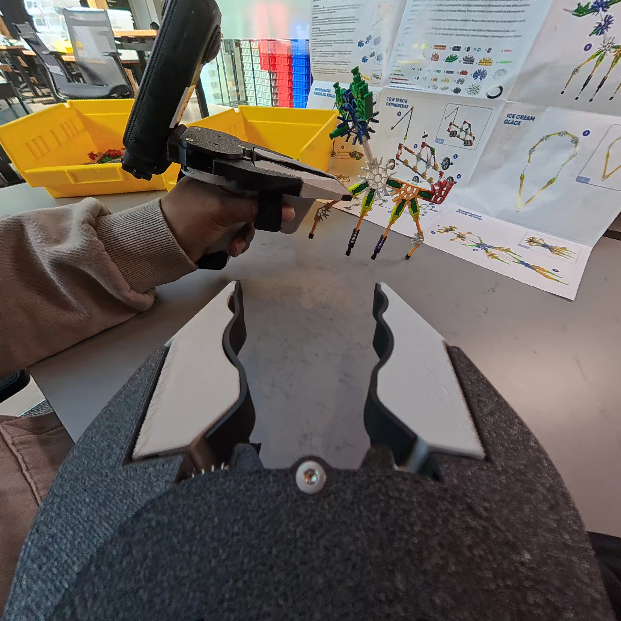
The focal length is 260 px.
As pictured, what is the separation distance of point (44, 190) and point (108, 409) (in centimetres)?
65.0

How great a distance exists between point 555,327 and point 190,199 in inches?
14.22

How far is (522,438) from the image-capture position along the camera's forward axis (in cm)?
6.3

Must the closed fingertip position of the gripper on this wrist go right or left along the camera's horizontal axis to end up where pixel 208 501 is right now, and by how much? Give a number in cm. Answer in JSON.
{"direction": "left", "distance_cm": 1.9}

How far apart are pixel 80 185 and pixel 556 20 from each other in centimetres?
71.2

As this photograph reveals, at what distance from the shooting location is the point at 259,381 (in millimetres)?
212

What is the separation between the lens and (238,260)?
1.093 ft

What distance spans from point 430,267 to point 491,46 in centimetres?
32.0

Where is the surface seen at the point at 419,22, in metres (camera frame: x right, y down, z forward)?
(0.161, -0.424, 0.383)

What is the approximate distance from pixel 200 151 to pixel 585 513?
1.121 ft

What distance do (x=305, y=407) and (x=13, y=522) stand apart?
0.178 m

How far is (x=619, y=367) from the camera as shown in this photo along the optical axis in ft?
0.733

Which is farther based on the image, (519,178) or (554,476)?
(519,178)

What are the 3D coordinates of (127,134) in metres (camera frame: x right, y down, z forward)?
(-0.134, -0.129, 0.191)

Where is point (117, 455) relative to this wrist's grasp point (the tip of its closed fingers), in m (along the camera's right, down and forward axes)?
(-0.044, 0.047, -0.094)

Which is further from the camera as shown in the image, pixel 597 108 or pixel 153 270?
pixel 597 108

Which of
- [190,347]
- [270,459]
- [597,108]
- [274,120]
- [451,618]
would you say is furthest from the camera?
[274,120]

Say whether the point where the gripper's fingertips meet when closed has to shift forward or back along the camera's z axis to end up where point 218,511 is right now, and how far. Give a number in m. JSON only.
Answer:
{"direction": "back", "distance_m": 0.106}

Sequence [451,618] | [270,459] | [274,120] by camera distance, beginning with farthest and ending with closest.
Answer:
[274,120], [270,459], [451,618]

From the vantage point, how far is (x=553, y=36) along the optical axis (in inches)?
12.57

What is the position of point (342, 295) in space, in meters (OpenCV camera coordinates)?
(0.035, -0.017, 0.287)

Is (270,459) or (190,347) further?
(270,459)

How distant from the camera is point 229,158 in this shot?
203mm

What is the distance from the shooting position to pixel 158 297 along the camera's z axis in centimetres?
28.4

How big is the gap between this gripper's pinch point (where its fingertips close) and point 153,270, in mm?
169

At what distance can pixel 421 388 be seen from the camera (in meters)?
0.075

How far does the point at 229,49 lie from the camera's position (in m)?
4.403
